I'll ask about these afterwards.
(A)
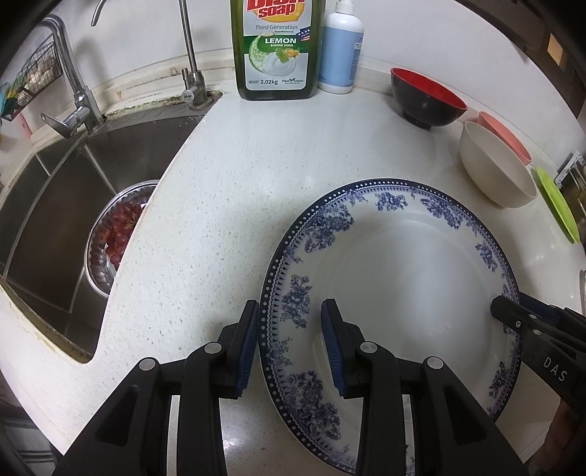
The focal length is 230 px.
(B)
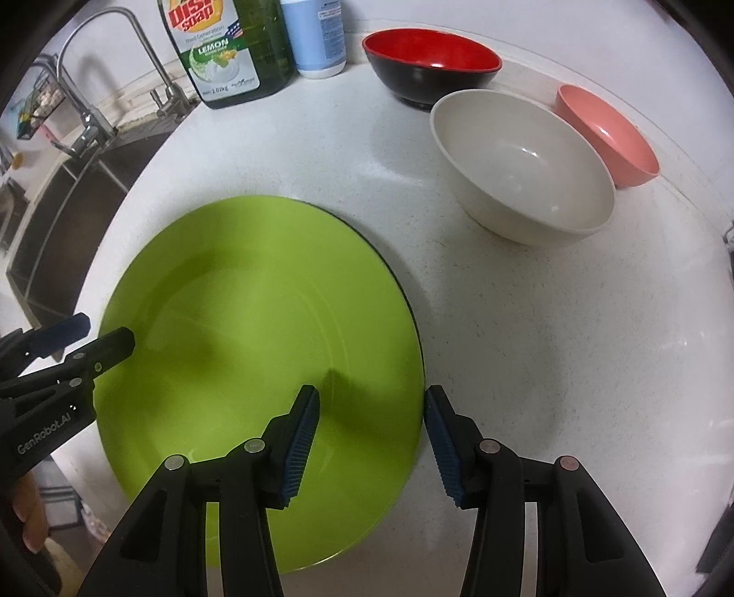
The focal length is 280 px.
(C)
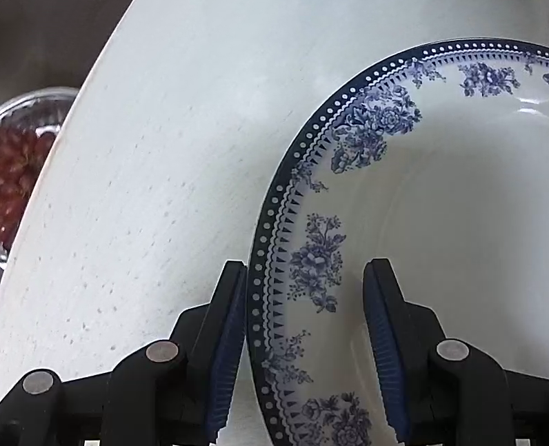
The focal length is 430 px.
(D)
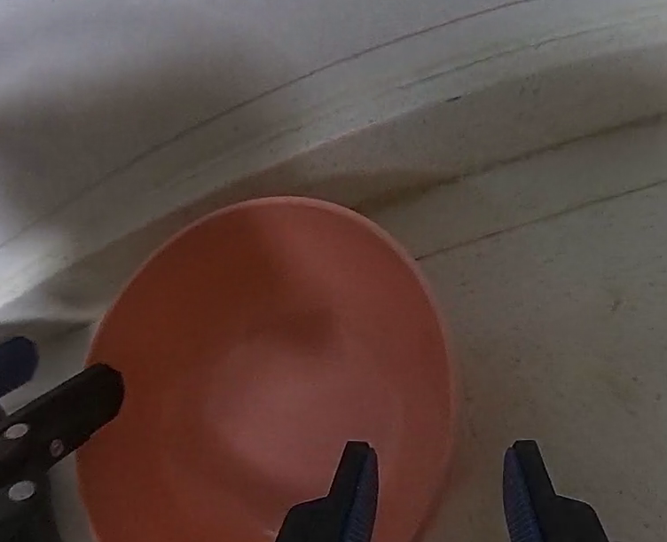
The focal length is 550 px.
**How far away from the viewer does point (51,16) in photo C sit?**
around 35.1 cm

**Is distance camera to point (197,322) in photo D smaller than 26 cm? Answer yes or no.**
yes

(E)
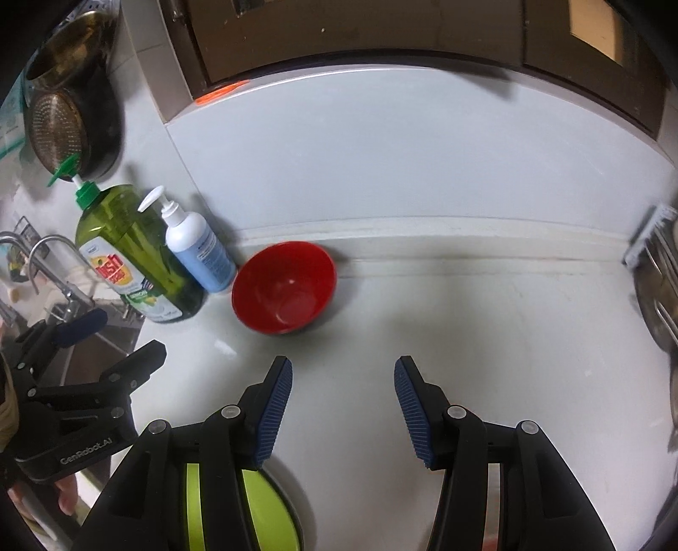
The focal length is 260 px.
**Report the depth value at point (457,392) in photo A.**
around 4.8 cm

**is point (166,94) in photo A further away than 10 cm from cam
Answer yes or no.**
yes

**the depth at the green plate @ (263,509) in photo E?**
around 17.4 cm

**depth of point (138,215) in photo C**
around 19.2 cm

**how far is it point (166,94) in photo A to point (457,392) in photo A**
around 49.7 cm

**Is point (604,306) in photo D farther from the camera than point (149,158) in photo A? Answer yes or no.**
no

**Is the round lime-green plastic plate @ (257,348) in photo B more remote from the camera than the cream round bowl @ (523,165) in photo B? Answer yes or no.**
no

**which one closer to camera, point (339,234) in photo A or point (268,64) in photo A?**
point (339,234) in photo A

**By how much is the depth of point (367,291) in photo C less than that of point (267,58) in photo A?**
8.1 cm

